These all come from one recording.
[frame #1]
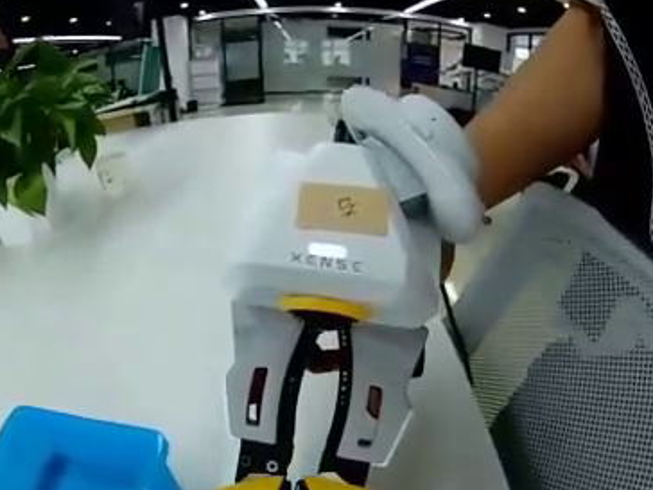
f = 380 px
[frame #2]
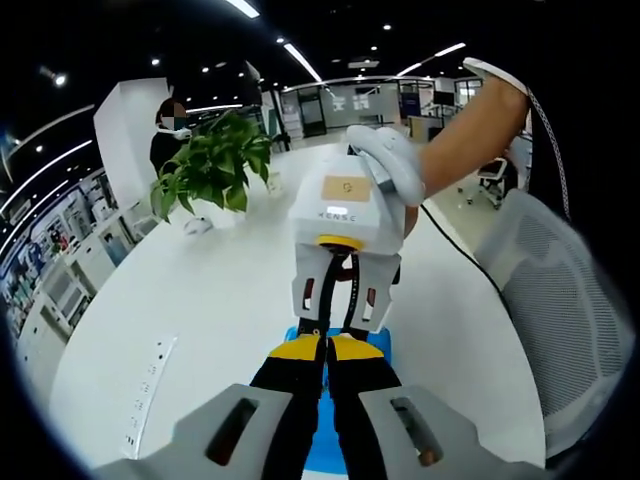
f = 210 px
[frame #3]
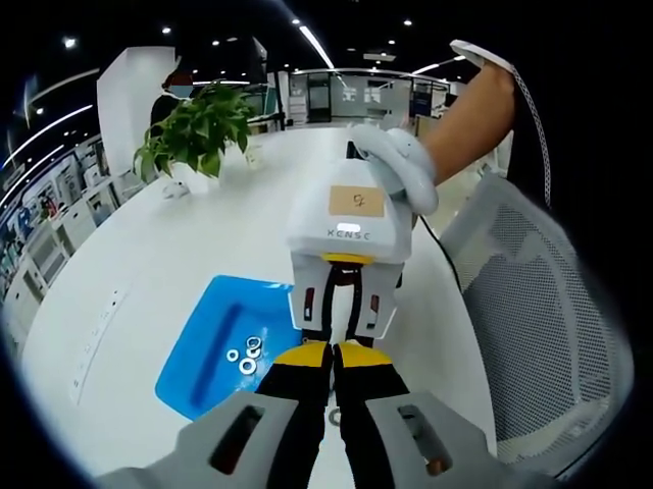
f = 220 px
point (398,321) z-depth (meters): 0.24
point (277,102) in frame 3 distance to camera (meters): 1.42
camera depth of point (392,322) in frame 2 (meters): 0.28
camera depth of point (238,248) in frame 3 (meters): 0.36
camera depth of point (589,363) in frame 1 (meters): 0.22
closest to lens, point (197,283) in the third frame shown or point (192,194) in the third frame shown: point (197,283) in the third frame shown
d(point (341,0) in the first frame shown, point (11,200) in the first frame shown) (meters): 6.30
